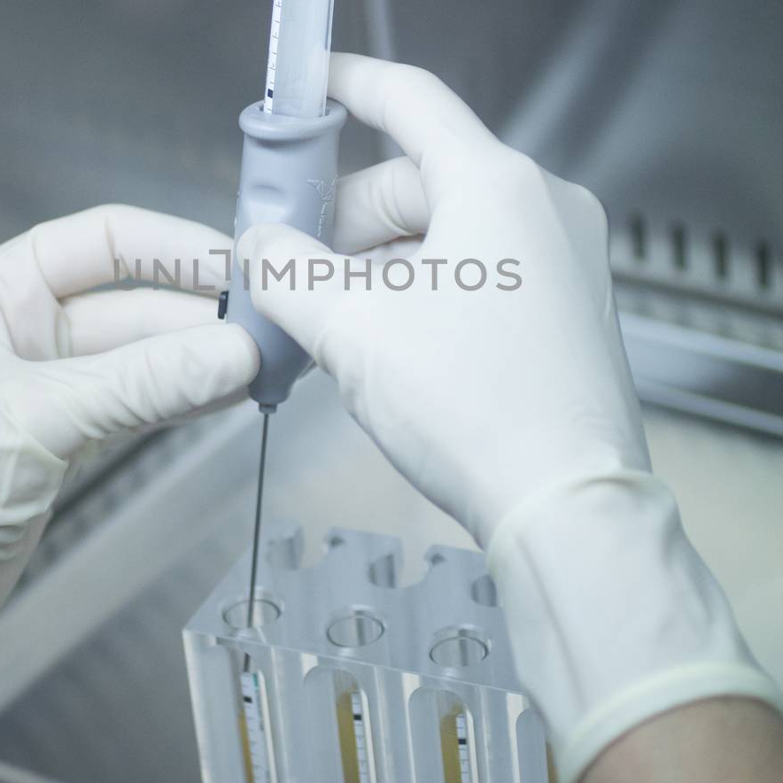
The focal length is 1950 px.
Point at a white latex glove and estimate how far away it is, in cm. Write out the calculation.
Pixel: (511, 407)
Opposite edges: (336, 55), (658, 707)
Size in pixels = √((658 − 336)² + (707 − 55)²) = 727 px
Actual size ≈ 17.5 cm
Distance = focal length × actual size / size in pixels = 1950 × 17.5 / 727 = 46.9 cm
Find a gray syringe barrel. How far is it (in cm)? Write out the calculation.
Pixel: (287, 201)
Opposite edges: (264, 408), (292, 119)
Size in pixels = √((292 − 264)² + (408 − 119)²) = 290 px
Actual size ≈ 7.6 cm
Distance = focal length × actual size / size in pixels = 1950 × 7.6 / 290 = 51.1 cm
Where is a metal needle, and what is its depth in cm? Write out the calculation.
Pixel: (257, 523)
Opposite edges: (249, 628), (266, 412)
Size in pixels = √((266 − 249)² + (628 − 412)²) = 217 px
Actual size ≈ 5.7 cm
Distance = focal length × actual size / size in pixels = 1950 × 5.7 / 217 = 51.2 cm
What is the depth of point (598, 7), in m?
0.661
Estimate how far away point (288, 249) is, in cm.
48.7
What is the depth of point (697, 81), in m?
0.657
